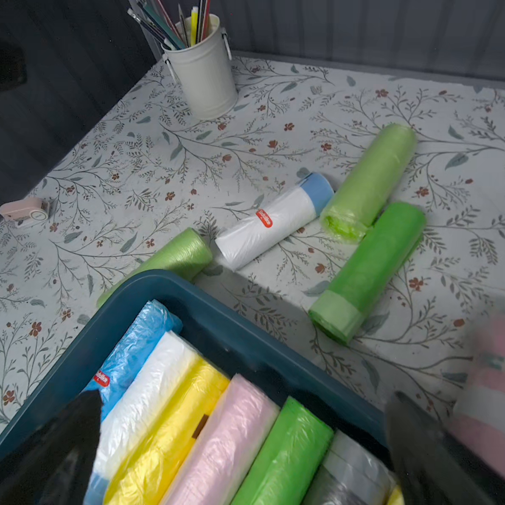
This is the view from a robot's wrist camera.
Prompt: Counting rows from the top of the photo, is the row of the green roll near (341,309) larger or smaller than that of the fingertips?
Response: The row number is smaller for the green roll near (341,309).

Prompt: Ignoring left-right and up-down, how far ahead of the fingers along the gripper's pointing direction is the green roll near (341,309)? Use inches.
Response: Looks like 5.8 inches.

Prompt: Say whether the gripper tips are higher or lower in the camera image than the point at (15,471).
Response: The gripper tips are higher in the camera image.

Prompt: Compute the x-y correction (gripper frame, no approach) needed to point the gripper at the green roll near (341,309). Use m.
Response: It's 0.086 metres to the right and 0.077 metres down in the gripper's frame.

